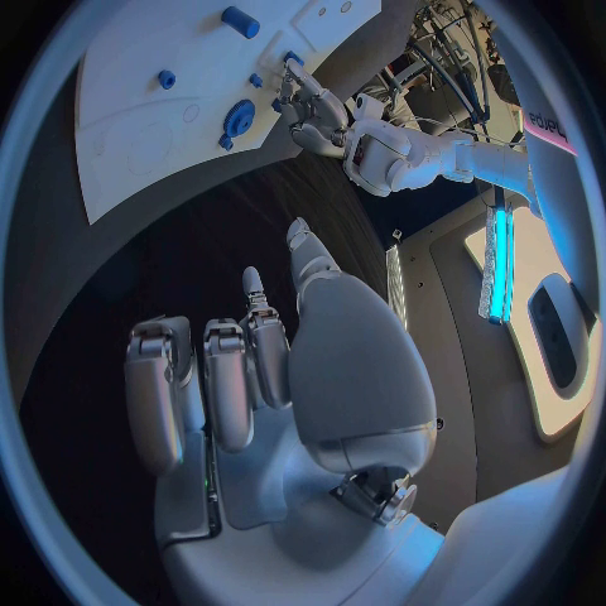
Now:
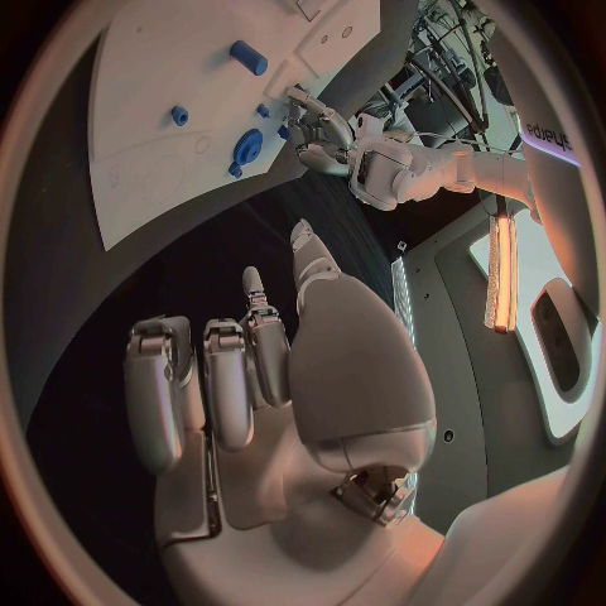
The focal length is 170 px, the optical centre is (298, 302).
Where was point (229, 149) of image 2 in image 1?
[219, 119]
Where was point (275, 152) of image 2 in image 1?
[269, 126]
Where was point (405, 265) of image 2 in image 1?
[400, 254]
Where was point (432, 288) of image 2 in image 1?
[426, 277]
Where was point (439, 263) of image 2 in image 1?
[434, 253]
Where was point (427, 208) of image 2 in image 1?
[423, 197]
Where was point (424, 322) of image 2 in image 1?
[417, 310]
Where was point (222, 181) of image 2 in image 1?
[212, 153]
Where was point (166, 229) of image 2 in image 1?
[152, 203]
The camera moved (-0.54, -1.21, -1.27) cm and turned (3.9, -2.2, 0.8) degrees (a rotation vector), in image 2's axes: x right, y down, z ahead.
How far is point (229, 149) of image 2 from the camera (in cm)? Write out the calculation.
Match in image 1: (219, 119)
Lens distortion: too large to triangulate
Depth by eye ≈ 21.9 cm
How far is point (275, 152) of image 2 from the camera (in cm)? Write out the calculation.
Match in image 1: (269, 126)
Lens distortion: too large to triangulate
Depth by eye ≈ 34.9 cm
